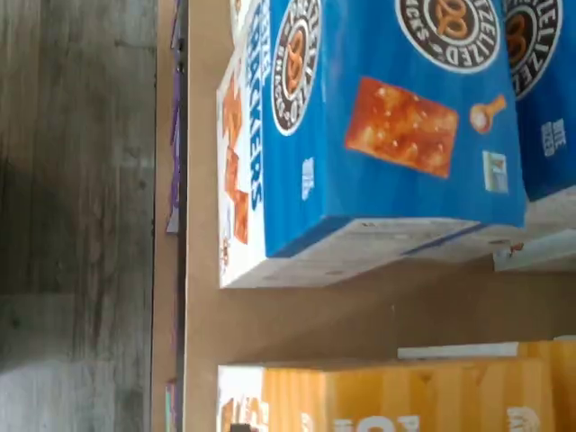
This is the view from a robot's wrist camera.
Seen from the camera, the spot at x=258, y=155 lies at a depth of 24.9 centimeters.
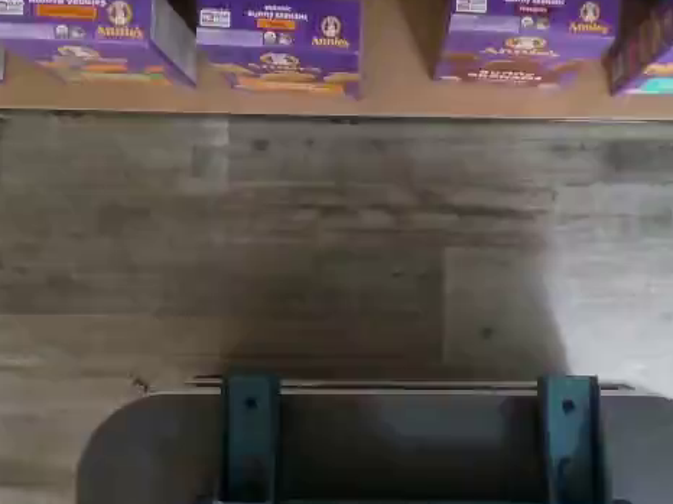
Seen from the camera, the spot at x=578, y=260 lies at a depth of 99.4 centimeters.
